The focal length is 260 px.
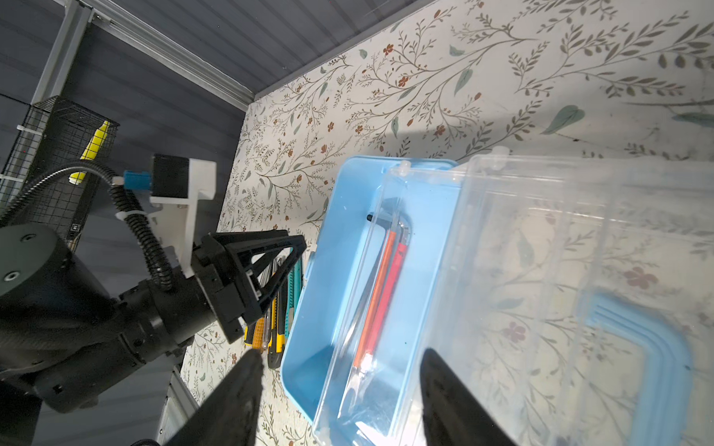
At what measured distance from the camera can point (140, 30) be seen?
56.5 cm

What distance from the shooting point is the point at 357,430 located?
0.826 ft

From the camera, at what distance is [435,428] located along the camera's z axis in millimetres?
85

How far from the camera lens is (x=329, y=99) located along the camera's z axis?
0.489m

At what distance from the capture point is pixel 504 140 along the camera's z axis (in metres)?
0.277

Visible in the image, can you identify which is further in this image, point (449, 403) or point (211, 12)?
point (211, 12)

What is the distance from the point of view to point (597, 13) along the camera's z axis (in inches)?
9.77

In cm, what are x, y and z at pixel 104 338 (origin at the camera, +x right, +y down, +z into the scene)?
(-17.4, 7.4, 17.2)

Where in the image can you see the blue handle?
(662, 351)

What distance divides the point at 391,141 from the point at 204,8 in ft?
1.596

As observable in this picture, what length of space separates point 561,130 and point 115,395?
94.7 centimetres

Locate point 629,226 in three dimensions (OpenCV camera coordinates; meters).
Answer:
(0.202, 0.002, 0.209)

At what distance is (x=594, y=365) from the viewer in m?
0.206

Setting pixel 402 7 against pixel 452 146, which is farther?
pixel 402 7

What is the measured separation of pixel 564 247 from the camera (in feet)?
0.753

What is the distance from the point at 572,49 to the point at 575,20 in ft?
0.092

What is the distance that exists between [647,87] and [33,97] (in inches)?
35.43
